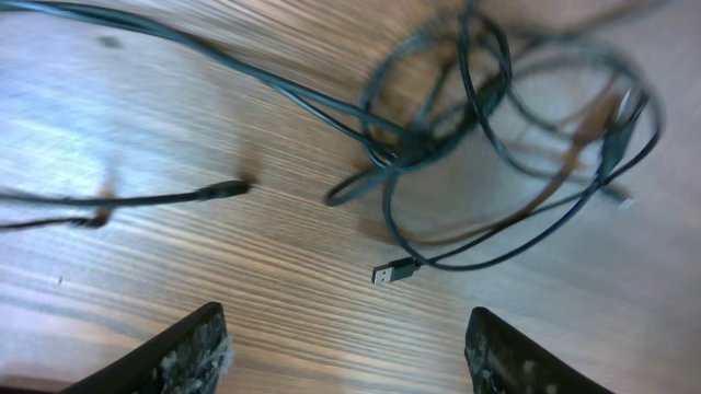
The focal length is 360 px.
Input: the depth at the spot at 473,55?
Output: 184 millimeters.
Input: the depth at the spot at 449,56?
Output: 183 millimeters.
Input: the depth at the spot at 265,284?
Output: 258 millimeters.
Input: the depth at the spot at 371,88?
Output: 189 millimeters.
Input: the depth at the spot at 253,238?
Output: 235 millimeters.
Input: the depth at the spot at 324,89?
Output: 186 millimeters.
